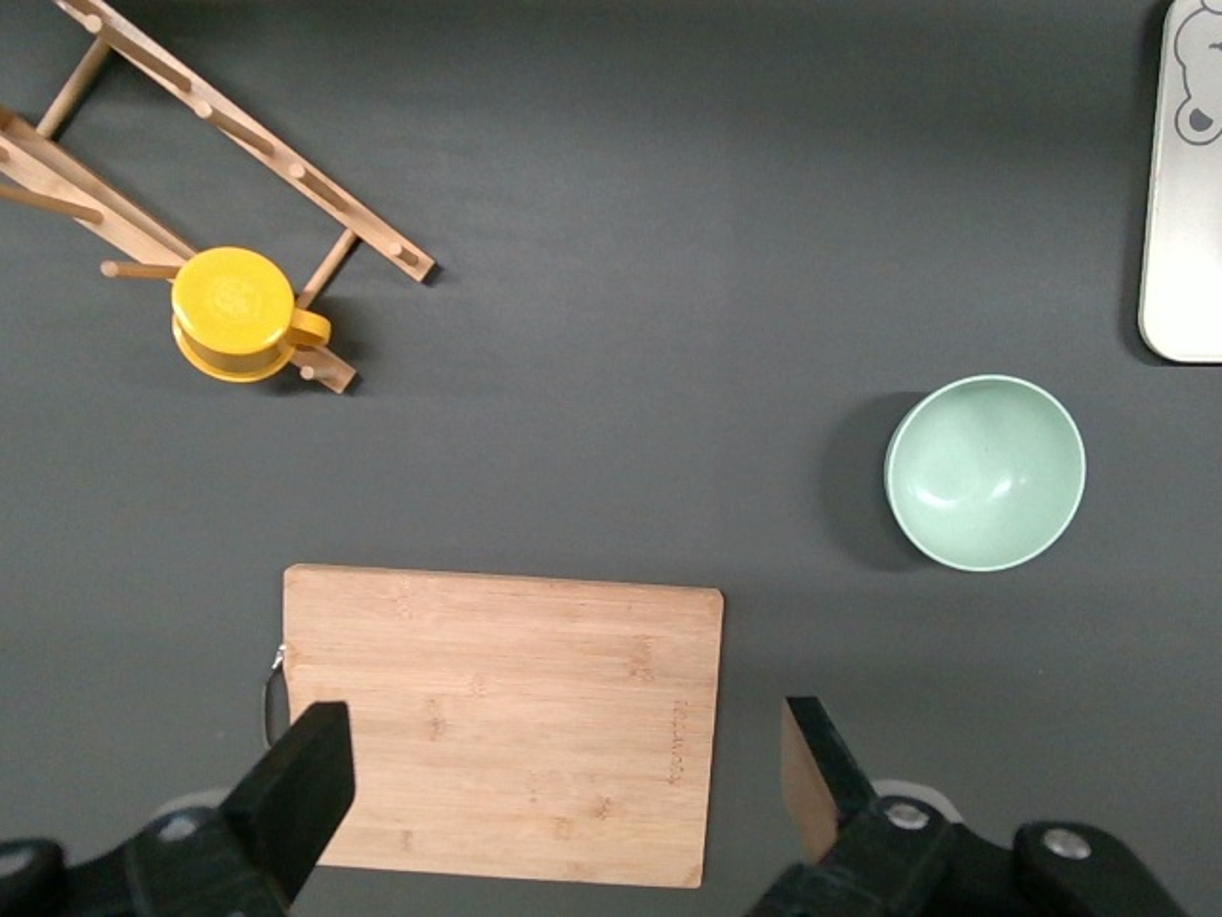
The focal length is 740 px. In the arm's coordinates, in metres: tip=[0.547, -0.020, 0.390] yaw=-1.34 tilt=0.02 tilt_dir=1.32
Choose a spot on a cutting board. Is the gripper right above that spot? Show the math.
Cutting board: at (531, 715)
Going straight down, the gripper lands at: (614, 507)
Offset right in the image ~ -0.067 m
Offset up in the image ~ -0.158 m
Image right, in the arm's axes = (cos(yaw), sin(yaw)) = (cos(-1.34), sin(-1.34)) = (0.229, -0.973)
Image up, in the arm's axes = (-sin(yaw), cos(yaw)) = (0.973, 0.229)
Move = offset right * image right + offset up * image up = -0.067 * (0.229, -0.973) + (-0.158) * (0.973, 0.229) = (-0.169, 0.029) m
New position = tip + move = (0.547, -0.020) + (-0.169, 0.029) = (0.378, 0.009) m
Distance to move = sqrt((-0.169)**2 + 0.029**2) = 0.171 m
Lined up (within 0.02 m)? 0.171 >= 0.02, so no
